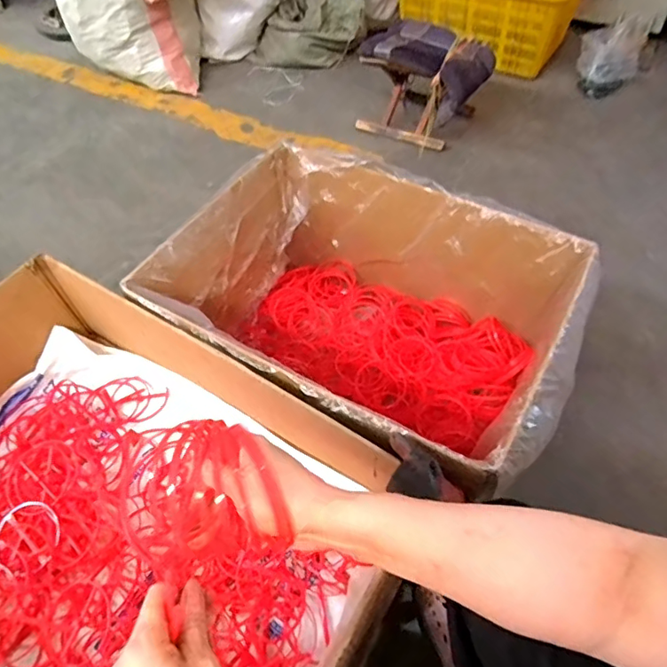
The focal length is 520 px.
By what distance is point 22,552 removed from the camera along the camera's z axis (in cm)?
64.3

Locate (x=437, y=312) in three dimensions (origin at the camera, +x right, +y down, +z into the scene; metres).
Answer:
(0.202, -0.040, 1.000)

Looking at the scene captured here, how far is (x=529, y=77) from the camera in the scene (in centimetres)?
175.7

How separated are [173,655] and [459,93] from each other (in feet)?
4.681

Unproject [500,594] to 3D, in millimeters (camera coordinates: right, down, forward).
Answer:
(111, 174, 344)

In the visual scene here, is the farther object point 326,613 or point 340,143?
point 340,143

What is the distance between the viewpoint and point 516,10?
5.366 feet

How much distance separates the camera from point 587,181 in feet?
4.897

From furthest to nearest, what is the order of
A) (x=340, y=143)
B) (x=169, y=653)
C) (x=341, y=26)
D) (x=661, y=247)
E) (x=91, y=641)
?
(x=341, y=26) > (x=340, y=143) > (x=661, y=247) > (x=91, y=641) > (x=169, y=653)

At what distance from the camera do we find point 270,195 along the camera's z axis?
3.206 ft

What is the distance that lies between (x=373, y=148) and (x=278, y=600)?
50.17 inches

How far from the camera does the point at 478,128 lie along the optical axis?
170.4cm

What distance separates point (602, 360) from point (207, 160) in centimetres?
114.2

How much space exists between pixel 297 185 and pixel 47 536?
0.697 meters

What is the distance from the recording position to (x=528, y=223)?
0.818m

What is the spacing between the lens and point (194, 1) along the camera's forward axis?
1.744m

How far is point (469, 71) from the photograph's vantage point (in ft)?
4.553

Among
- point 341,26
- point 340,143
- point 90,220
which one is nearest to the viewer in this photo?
point 90,220

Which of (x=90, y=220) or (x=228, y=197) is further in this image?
(x=90, y=220)

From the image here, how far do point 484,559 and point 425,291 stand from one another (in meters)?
0.709

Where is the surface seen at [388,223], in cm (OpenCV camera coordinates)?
(10.1, -20.1, 94.6)

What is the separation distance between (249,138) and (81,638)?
1357 millimetres

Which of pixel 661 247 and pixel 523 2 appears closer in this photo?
pixel 661 247
